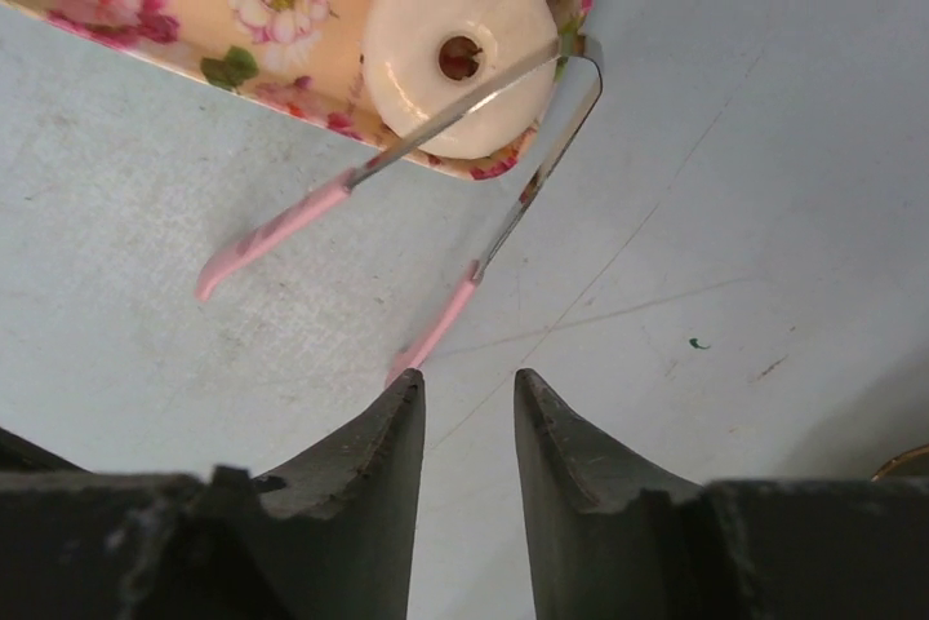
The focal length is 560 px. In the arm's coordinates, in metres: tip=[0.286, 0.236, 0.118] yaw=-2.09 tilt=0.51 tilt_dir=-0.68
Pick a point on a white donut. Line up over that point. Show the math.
White donut: pixel (413, 26)
Spot straight below the gripper: (447, 257)
Error right in the picture: about -0.011 m
Error up in the picture: about 0.092 m
Picture right, in the arm's axes = (cos(yaw), sin(yaw)) = (cos(-2.09), sin(-2.09)) = (-0.496, -0.868)
Picture up, in the arm's axes = (-sin(yaw), cos(yaw)) = (0.868, -0.496)
Move = error right * picture right + error up * picture up = -0.011 * (-0.496, -0.868) + 0.092 * (0.868, -0.496) = (0.085, -0.036) m
New position = tip + move = (0.286, 0.236) + (0.085, -0.036) = (0.371, 0.200) m
Distance to move = sqrt(0.085^2 + (-0.036)^2) = 0.092 m
Already lined up (within 0.02 m)? 0.092 >= 0.02, so no
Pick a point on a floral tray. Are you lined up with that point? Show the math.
Floral tray: pixel (269, 48)
Spot straight below the gripper: (447, 257)
Error right in the picture: about -0.066 m
Error up in the picture: about 0.088 m
Picture right, in the arm's axes = (cos(yaw), sin(yaw)) = (cos(-2.09), sin(-2.09)) = (-0.496, -0.868)
Picture up, in the arm's axes = (-sin(yaw), cos(yaw)) = (0.868, -0.496)
Move = error right * picture right + error up * picture up = -0.066 * (-0.496, -0.868) + 0.088 * (0.868, -0.496) = (0.109, 0.014) m
New position = tip + move = (0.286, 0.236) + (0.109, 0.014) = (0.395, 0.250) m
Distance to move = sqrt(0.109^2 + 0.014^2) = 0.110 m
Lined up (within 0.02 m)? 0.110 >= 0.02, so no
